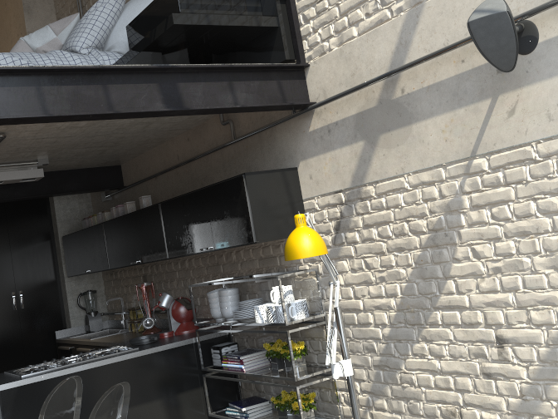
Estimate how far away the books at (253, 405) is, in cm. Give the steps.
Endpoints: (228, 405), (271, 403)
Physical size: about 29.5 cm
Size in the image = sqrt((271 - 228)^2 + (405 - 403)^2) = 43 px
Focal length: about 730 px
Distance = focal length * physical size / size in the image = 730 * 29.5 / 43 = 500.8 cm
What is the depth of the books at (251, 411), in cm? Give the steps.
Endpoints: (225, 414), (272, 411)
Physical size: about 31.5 cm
Size in the image = sqrt((272 - 225)^2 + (414 - 411)^2) = 47 px
Distance = focal length * physical size / size in the image = 730 * 31.5 / 47 = 489.3 cm
